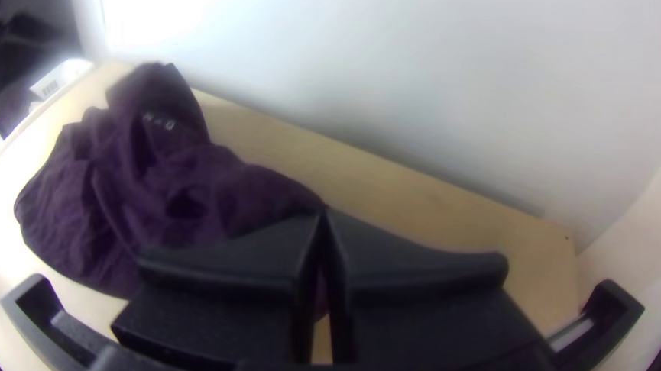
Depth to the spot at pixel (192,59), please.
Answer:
The spot at pixel (192,59) lies at roughly 537 mm from the camera.
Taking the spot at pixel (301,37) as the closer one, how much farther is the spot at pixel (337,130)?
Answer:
From the camera, the spot at pixel (337,130) is more distant than the spot at pixel (301,37) by 118 mm.
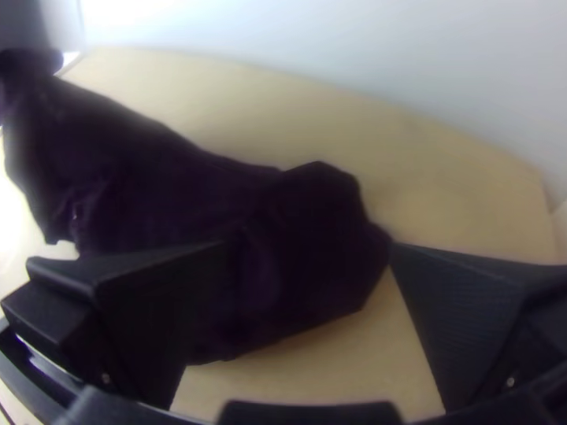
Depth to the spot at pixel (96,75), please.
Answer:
The spot at pixel (96,75) lies at roughly 479 mm from the camera.
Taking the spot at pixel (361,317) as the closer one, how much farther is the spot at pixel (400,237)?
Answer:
From the camera, the spot at pixel (400,237) is more distant than the spot at pixel (361,317) by 48 mm.
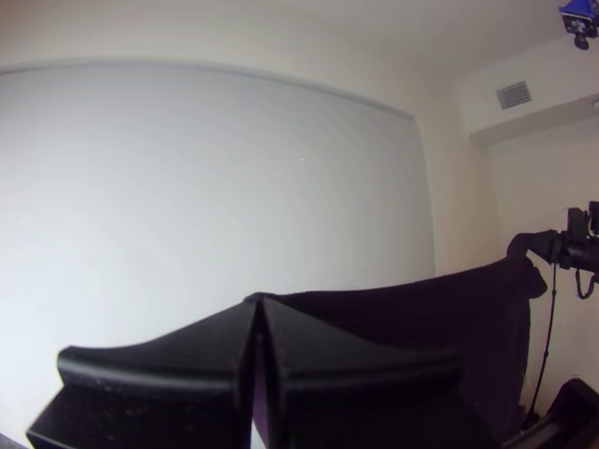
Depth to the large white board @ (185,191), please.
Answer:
The large white board @ (185,191) lies at roughly 739 mm from the camera.
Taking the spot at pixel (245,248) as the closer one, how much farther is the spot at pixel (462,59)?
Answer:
From the camera, the spot at pixel (462,59) is more distant than the spot at pixel (245,248) by 612 mm.
